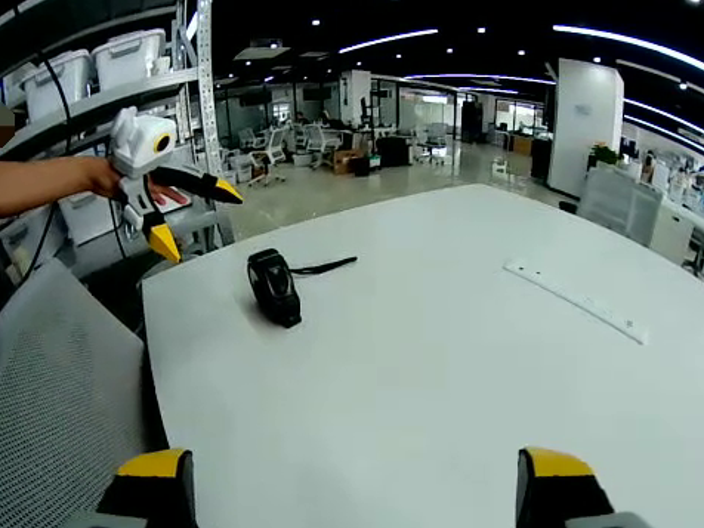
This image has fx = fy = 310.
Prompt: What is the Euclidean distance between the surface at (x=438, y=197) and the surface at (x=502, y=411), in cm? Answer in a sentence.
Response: The actual distance between the surface at (x=438, y=197) and the surface at (x=502, y=411) is close to 78.7 cm.

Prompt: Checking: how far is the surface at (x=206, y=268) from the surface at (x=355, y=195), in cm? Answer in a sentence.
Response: From the surface at (x=206, y=268) to the surface at (x=355, y=195) it is 329.8 cm.

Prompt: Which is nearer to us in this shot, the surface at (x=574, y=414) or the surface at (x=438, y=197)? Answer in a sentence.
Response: Of the surface at (x=574, y=414) and the surface at (x=438, y=197), the lower depth value goes to the surface at (x=574, y=414).

